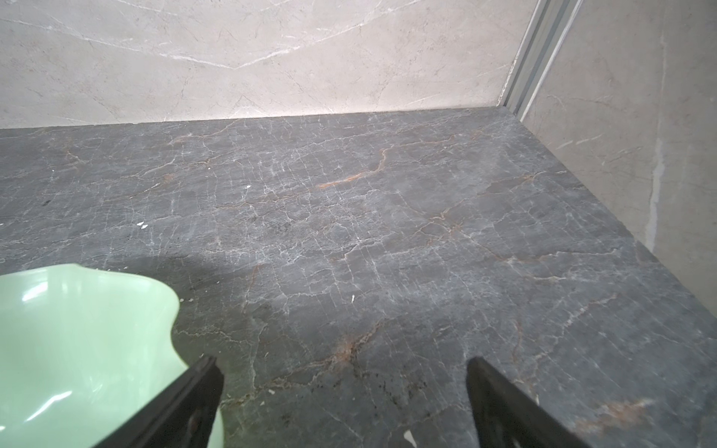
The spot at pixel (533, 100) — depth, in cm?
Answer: Approximately 35.0 cm.
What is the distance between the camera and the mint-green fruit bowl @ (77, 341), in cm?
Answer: Approximately 14.6 cm.
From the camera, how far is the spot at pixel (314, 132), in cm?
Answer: Approximately 35.6 cm.
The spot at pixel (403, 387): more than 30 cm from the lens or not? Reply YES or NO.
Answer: NO.
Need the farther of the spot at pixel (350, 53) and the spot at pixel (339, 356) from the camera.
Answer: The spot at pixel (350, 53).
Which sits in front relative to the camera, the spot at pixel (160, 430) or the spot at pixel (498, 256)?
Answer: The spot at pixel (160, 430).
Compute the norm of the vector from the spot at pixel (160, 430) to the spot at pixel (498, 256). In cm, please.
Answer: Approximately 23.6 cm.
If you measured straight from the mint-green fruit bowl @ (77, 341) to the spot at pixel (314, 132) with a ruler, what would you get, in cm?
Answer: Approximately 30.0 cm.
